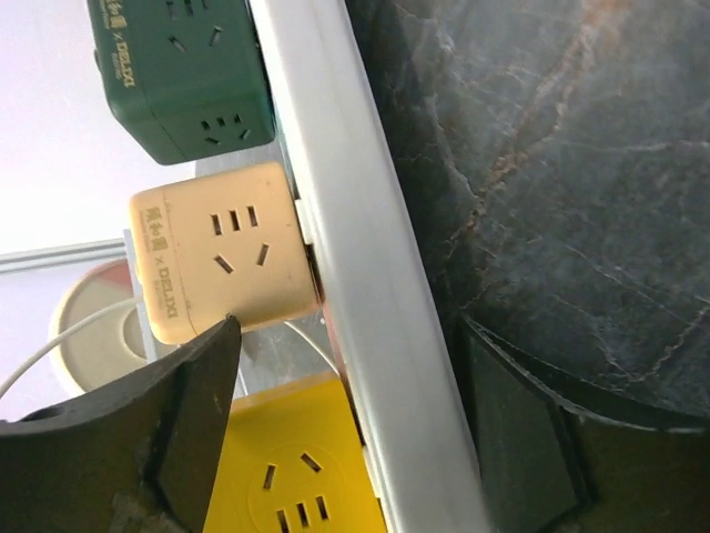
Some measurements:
**Question:** How far off is the spot at <44, 113> from the spot at <568, 188> (inches)?
**Answer:** 25.1 in

**Question:** What's the range from the camera to the spot at <353, 126> (inches)?
**Answer:** 5.4 in

**Question:** Report the depth value at the spot at <173, 443>. [inches]
**Answer:** 3.7 in

**Question:** Which lies at the greater depth: the spot at <419, 205> or the spot at <162, 302>?
**Answer:** the spot at <419, 205>

